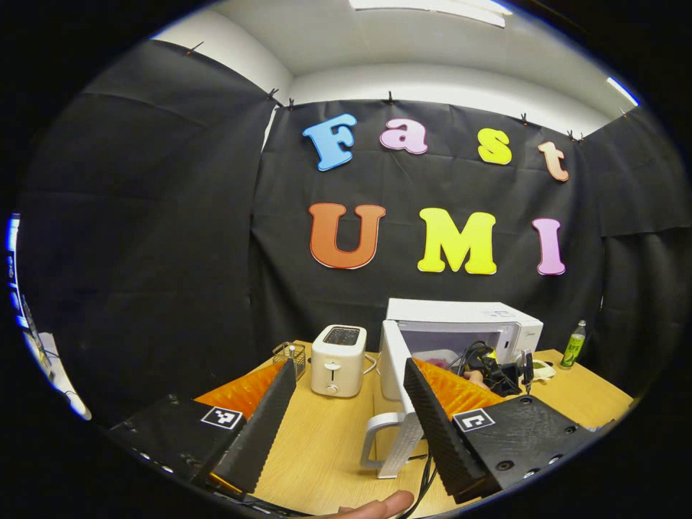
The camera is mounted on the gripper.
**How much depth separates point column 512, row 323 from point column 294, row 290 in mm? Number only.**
486

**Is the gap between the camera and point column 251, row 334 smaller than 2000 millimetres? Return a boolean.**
True

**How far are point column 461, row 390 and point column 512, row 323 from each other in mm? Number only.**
465

